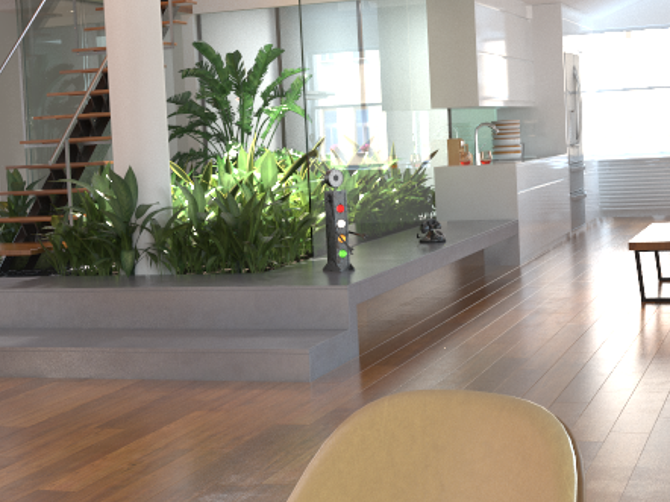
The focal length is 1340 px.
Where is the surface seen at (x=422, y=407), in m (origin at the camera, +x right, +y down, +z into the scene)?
(0.13, 0.23, 2.00)

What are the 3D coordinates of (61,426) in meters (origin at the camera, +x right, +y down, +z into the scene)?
(-1.11, 0.71, 5.43)

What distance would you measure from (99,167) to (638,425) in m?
5.18

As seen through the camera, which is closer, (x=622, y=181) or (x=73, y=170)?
(x=73, y=170)

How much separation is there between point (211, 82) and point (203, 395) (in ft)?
17.1

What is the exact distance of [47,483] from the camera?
14.9 feet

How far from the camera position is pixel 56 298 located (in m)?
7.22

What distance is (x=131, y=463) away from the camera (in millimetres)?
4755

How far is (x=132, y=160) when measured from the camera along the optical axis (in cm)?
770

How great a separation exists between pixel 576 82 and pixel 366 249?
18.1 ft

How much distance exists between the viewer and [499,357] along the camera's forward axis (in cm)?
657

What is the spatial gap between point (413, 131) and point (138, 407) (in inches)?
202

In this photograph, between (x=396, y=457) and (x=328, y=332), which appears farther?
(x=328, y=332)

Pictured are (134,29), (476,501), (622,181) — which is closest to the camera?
(476,501)

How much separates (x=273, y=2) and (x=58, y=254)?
469cm

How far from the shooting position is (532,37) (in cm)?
1303

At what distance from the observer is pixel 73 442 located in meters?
5.14

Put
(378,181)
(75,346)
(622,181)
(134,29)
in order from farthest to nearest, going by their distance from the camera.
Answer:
1. (622,181)
2. (378,181)
3. (134,29)
4. (75,346)

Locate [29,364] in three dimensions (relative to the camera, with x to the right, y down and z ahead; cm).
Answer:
(-151, 56, 662)

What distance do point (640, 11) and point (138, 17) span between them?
29.4ft

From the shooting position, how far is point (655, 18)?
1518cm

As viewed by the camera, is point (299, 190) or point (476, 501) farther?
point (299, 190)

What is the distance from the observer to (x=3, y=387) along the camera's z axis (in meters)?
6.39
